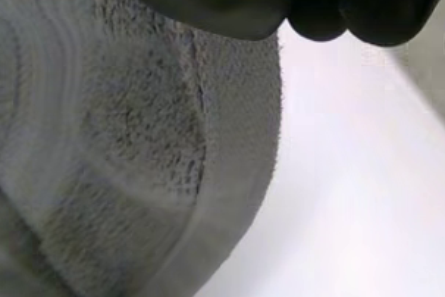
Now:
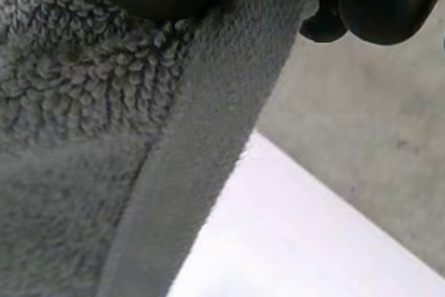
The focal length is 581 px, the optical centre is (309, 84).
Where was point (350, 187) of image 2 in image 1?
out of view
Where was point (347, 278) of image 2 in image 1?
[433, 217]
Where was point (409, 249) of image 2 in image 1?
out of view
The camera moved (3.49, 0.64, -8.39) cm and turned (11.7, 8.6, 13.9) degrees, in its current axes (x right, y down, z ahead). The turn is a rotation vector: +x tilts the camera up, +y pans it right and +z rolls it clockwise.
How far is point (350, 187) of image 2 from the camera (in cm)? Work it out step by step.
In image 1: out of view, so can't triangulate
Depth ≈ 75.1 cm
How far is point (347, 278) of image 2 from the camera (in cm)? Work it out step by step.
In image 1: (433, 217)
Lens distortion: small
Corrected for the turn = (433, 217) rotated by (-11.7, -8.6, -13.9) degrees = (394, 318)
Disparity in x = 394 - 347 = 47 px
Pixels from centre = 394 - 309 = 85 px
Depth = (focal length · move right - pixels from centre · move ahead) / disparity = (581 · 3.49 - 85 · (-8.39)) / 47 = (2027.69 - (-713.15)) / 47 = 2740.84 / 47 = 58.3 cm
